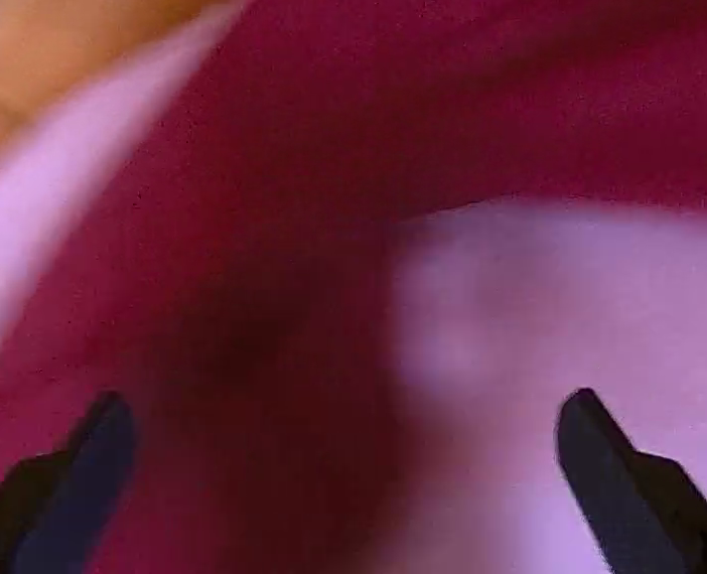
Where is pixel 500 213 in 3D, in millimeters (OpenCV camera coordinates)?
(52, -25, 215)

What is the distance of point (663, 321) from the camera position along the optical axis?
169 mm

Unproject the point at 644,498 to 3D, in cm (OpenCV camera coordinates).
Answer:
(4.4, 3.3, 8.3)

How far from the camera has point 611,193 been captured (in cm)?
19.2

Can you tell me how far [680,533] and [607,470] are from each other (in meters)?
0.02

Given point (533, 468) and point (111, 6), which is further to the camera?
point (111, 6)

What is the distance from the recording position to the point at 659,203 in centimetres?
18.2

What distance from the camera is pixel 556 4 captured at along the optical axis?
22.9 cm

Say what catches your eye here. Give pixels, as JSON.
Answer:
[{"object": "red cloth", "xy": [443, 88]}]

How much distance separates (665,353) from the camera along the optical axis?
16.5 centimetres

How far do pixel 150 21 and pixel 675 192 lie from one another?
0.52m

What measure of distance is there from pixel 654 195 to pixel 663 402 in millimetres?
67

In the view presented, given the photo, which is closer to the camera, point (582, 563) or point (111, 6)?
point (582, 563)

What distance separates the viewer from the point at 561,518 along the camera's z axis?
0.523 feet

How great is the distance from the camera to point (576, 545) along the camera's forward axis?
0.15 metres

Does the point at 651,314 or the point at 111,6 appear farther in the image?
the point at 111,6

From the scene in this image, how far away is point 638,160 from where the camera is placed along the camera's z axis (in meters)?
0.19

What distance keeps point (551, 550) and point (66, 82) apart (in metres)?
0.64
